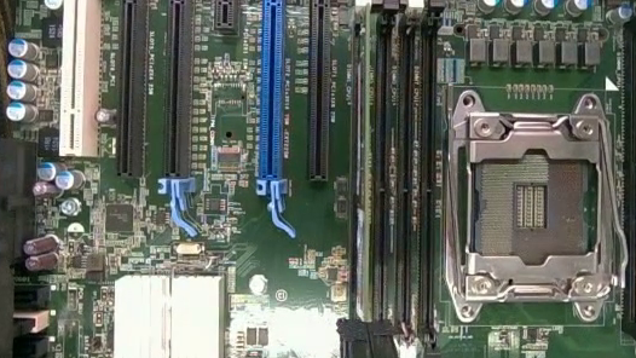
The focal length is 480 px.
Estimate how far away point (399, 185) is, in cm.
21.2
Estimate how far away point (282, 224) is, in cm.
19.9
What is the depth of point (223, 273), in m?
0.210
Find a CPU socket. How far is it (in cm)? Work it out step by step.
Position in the image: (531, 213)
Opposite edges: (535, 114), (535, 301)
Size in the image = 301 - 114 = 187 px
True size: about 8.3 cm
Depth = focal length * true size / size in the image = 480 * 8.3 / 187 = 21.3 cm
